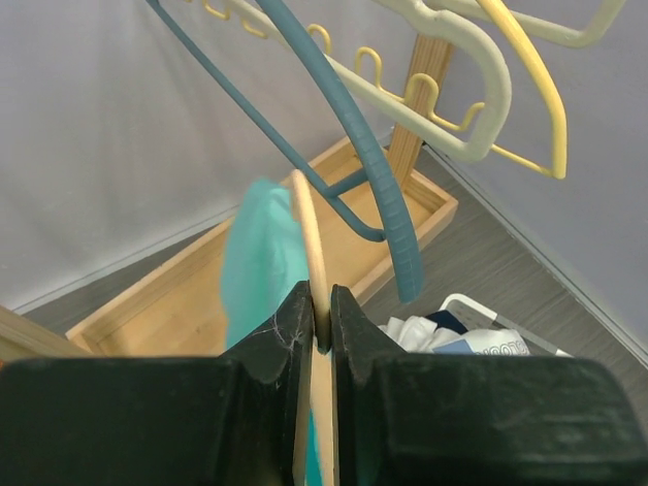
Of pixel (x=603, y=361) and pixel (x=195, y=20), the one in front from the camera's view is pixel (x=195, y=20).
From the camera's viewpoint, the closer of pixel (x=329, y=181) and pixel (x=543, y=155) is pixel (x=543, y=155).
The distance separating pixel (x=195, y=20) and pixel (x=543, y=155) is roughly 53.7 cm.
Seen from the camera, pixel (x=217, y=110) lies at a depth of 57.2 cm.
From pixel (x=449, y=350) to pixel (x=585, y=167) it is 40.5 cm.
